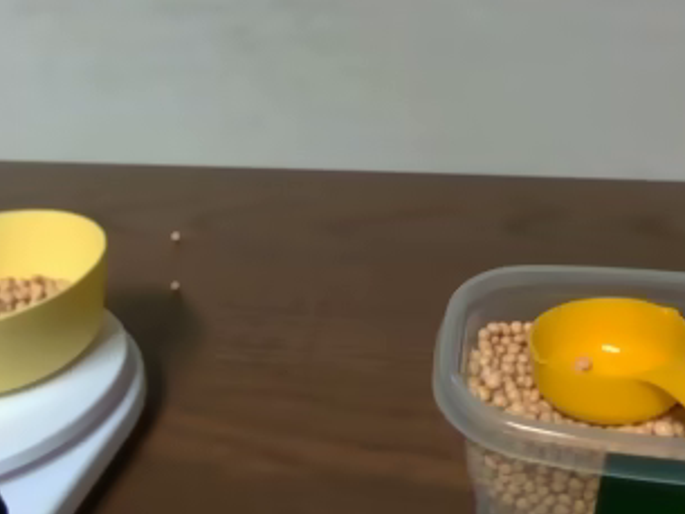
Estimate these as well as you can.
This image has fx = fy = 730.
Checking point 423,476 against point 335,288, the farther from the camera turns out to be point 335,288.
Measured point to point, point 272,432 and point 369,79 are 33.3cm apart.
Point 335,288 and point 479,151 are 20.8cm apart.
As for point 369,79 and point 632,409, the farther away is point 369,79.
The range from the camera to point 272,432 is 35.3cm.
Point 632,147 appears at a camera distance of 57.0cm.
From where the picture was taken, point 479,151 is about 60.1cm away.
